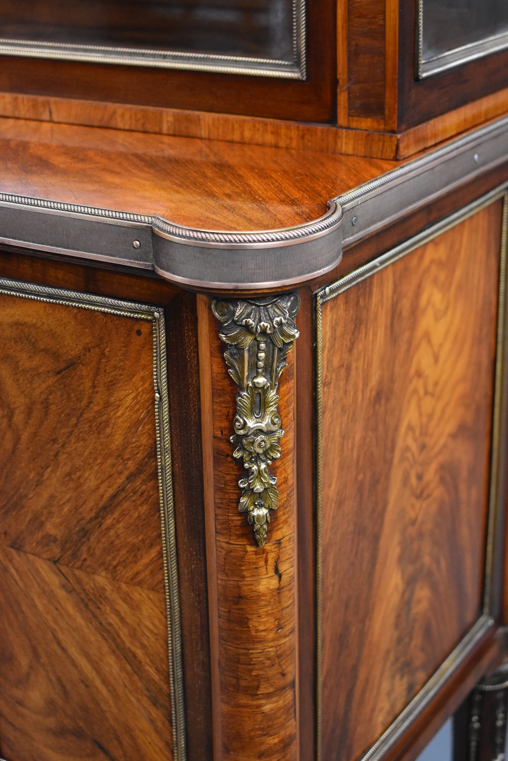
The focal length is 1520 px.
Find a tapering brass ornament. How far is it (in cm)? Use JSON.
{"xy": [257, 392], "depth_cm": 90.1}
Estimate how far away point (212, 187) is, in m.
0.946
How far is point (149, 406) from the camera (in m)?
0.960
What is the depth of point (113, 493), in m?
1.003
